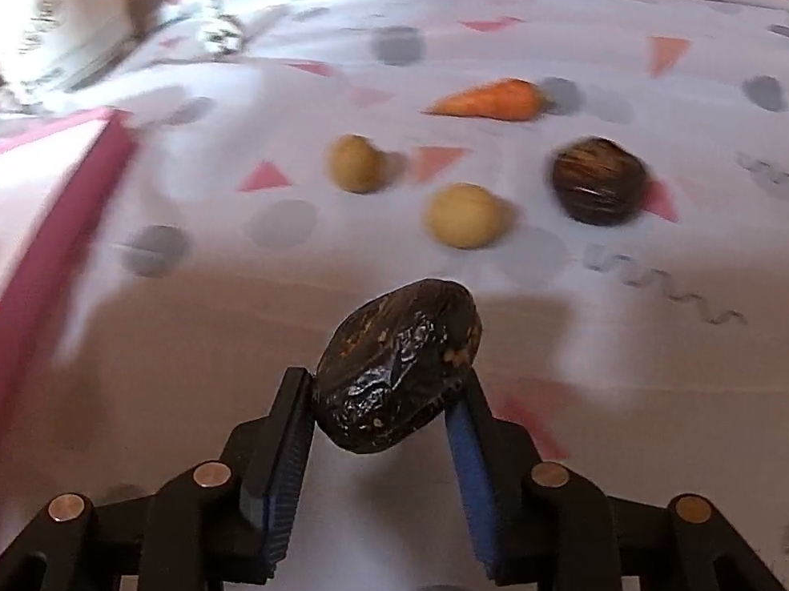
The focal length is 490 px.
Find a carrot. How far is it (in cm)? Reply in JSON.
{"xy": [502, 100], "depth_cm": 23.3}
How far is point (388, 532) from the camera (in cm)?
12.1
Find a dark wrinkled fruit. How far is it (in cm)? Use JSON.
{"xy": [400, 356], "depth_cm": 10.0}
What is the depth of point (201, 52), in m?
0.364
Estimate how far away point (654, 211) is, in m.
0.187
